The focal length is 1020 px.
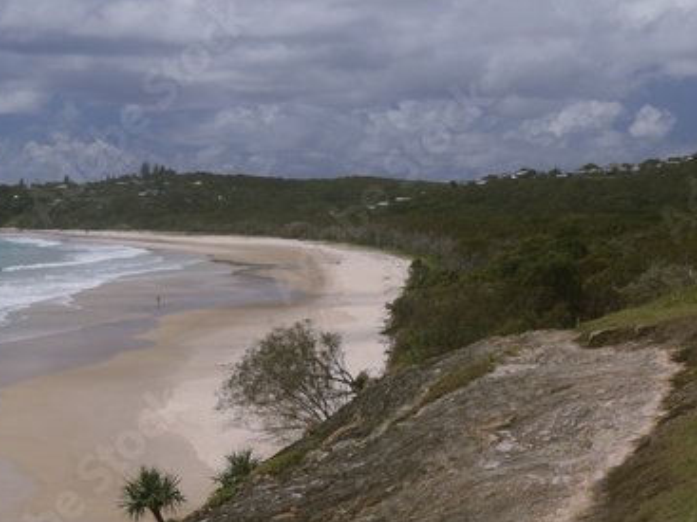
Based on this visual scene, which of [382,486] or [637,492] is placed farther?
[382,486]

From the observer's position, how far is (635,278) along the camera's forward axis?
25.1 m

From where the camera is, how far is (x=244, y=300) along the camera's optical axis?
2210 inches

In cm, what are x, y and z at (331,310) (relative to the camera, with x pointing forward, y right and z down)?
(4949, -58, 228)

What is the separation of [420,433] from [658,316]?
6.04 metres

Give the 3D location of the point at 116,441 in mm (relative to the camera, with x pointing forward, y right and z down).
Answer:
(26400, -5288, 4245)

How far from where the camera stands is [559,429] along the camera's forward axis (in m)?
10.7

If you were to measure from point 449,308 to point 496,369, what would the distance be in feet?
38.4

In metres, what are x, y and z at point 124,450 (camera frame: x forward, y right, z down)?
(25.45, -4.93, 4.32)

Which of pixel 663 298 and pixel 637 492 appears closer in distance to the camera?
pixel 637 492

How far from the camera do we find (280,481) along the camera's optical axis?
14070mm

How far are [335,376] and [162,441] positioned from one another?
424 cm

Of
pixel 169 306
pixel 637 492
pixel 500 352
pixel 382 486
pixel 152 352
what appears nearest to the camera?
pixel 637 492

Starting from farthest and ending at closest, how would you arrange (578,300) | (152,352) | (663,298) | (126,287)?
(126,287) > (152,352) > (578,300) > (663,298)

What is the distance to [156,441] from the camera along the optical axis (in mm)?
26073

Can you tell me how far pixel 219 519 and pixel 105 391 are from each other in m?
20.1

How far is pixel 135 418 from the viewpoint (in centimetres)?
2879

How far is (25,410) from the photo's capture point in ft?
99.0

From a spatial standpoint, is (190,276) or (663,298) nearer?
(663,298)

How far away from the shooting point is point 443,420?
12.7m

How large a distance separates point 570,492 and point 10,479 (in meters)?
18.0

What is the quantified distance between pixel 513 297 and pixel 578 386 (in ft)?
40.3

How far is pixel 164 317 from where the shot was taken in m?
49.9
